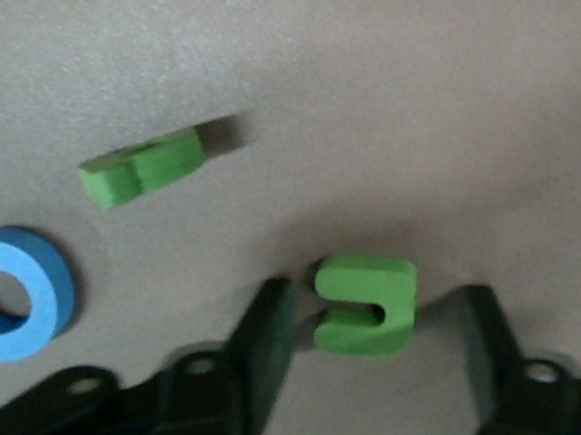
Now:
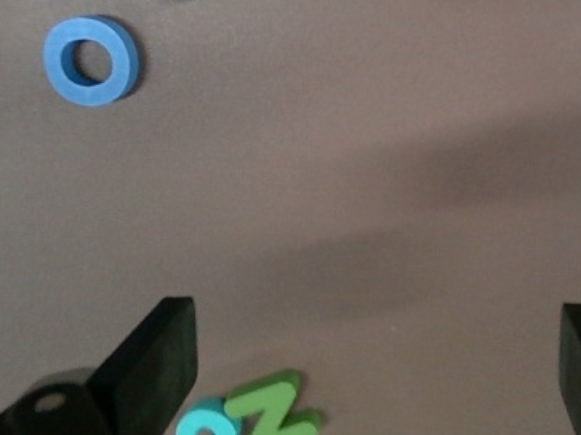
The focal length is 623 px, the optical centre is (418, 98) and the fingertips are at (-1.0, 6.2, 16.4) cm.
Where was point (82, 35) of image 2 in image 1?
out of view
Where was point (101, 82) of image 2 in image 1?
[21, 323]
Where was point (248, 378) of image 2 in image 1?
out of view
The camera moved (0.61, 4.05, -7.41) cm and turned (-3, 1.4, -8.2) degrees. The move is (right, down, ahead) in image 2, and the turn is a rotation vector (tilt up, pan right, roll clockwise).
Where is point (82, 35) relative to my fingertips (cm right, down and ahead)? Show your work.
Same point in image 1: out of view, so can't triangulate
Depth: about 22.5 cm
Right of the camera = (x - centre x) * depth / focal length = (82 - 418) * 22.5 / 623 = -12.1 cm
Down from the camera = (y - centre y) * depth / focal length = (35 - 98) * 22.5 / 623 = -2.3 cm
Offset = (right, down, depth) - fingertips = (-12.1, -2.3, 22.5) - (-1.0, 6.2, 16.4) = (-11.1, -8.5, 6.1) cm
Between the fingers? no
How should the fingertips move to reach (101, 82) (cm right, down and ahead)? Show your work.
Same point in image 1: (21, 323)
Lens distortion: small
With the camera's turn undone = (21, 323) rotated by (3, -1.4, 8.2) degrees = (-20, 231)
Disparity in y = 231 - 82 = 149 px
Pixels from centre = 231 - 98 = 133 px
Depth = (focal length * move down - pixels from centre * move ahead) / disparity = (623 * 4.05 - 133 * (-7.41)) / 149 = (2523.15 - (-985.53)) / 149 = 3508.68 / 149 = 23.5 cm
Right of the camera = (x - centre x) * depth / focal length = (101 - 418) * 23.5 / 623 = -12.0 cm
Down from the camera = (y - centre y) * depth / focal length = (82 - 98) * 23.5 / 623 = -0.6 cm
Offset = (right, down, depth) - fingertips = (-12.0, -0.6, 23.5) - (-1.0, 6.2, 16.4) = (-11.0, -6.8, 7.1) cm
Between the fingers? no
